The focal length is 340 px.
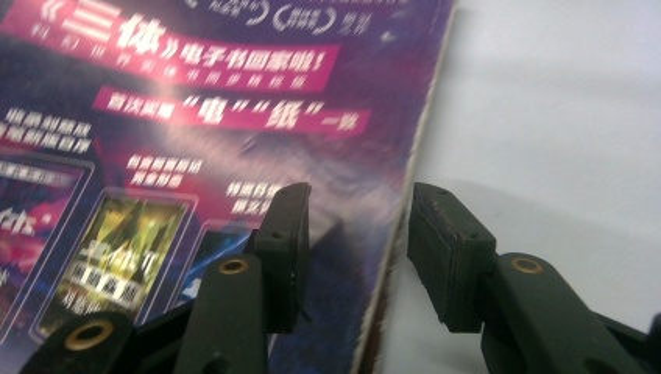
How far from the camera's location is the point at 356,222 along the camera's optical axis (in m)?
0.114

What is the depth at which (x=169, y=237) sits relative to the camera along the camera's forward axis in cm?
12.6

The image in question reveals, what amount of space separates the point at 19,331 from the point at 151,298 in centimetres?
5.1

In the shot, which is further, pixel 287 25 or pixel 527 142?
pixel 287 25

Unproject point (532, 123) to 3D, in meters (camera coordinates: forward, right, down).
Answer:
(0.120, 0.072, -0.023)

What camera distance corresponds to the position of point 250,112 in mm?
137

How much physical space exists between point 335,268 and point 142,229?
7.8 centimetres

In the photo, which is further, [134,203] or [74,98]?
[74,98]

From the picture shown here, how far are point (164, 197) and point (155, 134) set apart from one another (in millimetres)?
30

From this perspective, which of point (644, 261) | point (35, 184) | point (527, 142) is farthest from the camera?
point (35, 184)

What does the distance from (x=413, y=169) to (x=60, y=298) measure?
0.457 feet

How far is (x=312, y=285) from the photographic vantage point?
9.7 centimetres

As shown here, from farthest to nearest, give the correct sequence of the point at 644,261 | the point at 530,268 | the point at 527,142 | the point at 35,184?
1. the point at 35,184
2. the point at 527,142
3. the point at 644,261
4. the point at 530,268

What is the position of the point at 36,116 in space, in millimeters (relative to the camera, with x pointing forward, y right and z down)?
(153, -133, -32)

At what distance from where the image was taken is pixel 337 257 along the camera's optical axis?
108mm

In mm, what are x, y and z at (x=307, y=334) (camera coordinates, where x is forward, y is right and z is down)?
(103, -7, 45)

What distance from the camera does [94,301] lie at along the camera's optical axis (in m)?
0.123

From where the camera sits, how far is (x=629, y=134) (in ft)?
0.364

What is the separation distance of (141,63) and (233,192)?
84mm

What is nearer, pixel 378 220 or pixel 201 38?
pixel 378 220

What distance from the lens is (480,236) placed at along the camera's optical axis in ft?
0.227

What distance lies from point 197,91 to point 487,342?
0.457 feet

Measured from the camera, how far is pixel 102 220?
0.134 metres
